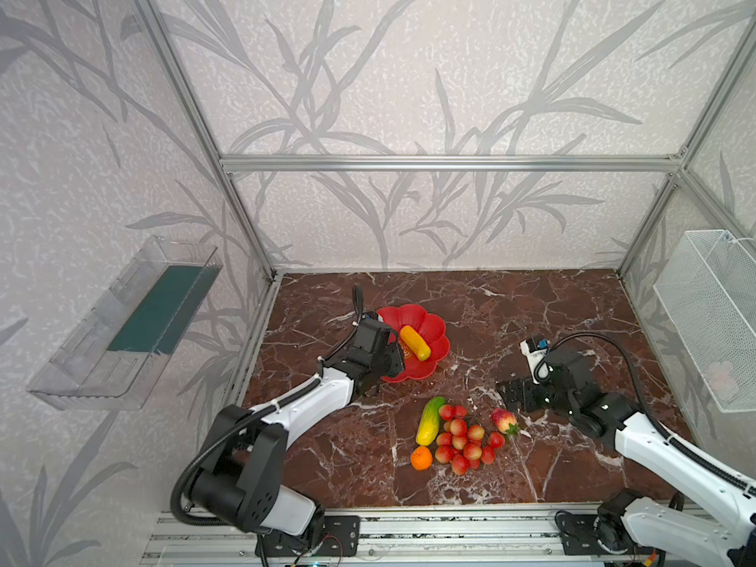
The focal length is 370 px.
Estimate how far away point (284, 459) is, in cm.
46.8
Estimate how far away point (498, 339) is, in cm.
107.2
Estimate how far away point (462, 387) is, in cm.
97.5
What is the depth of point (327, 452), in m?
0.865
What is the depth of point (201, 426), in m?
0.922
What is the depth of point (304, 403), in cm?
52.9
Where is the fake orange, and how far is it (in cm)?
(421, 458), 81.6 cm
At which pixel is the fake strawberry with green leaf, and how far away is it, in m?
(505, 421), 0.866 m
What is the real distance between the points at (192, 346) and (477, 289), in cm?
79.7
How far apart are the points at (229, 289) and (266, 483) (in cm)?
76.0
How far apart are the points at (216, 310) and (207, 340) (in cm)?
8.6
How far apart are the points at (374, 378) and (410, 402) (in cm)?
27.8
